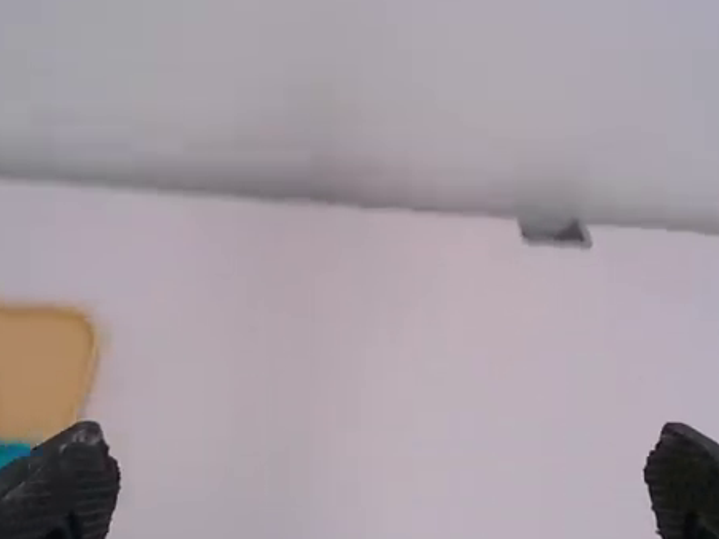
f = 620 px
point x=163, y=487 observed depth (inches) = 15
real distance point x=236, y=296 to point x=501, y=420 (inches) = 8
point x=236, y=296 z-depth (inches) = 18
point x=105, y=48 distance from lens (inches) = 18
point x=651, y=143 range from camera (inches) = 21
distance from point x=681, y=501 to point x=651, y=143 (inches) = 20
